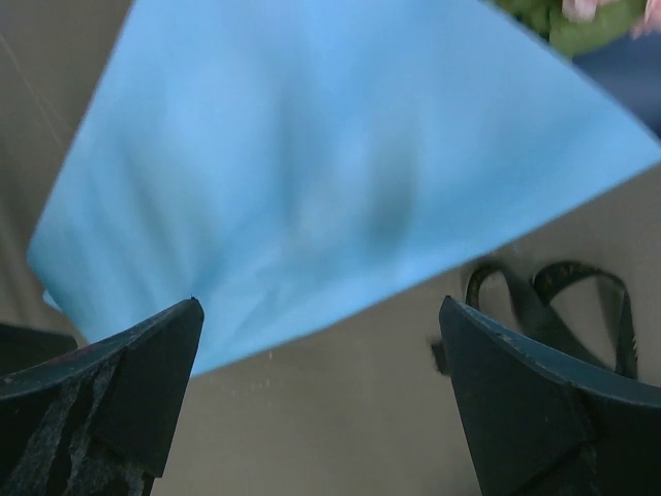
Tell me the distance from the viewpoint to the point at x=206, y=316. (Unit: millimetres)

277 mm from the camera.

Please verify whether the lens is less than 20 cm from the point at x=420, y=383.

no

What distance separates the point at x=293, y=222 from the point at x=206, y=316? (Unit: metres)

It's about 0.097 m.

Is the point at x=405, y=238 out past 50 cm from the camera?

no

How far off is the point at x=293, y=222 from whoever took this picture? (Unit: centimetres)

That's 23.7 cm.

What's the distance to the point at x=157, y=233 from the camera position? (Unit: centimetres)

Approximately 25.8 cm.

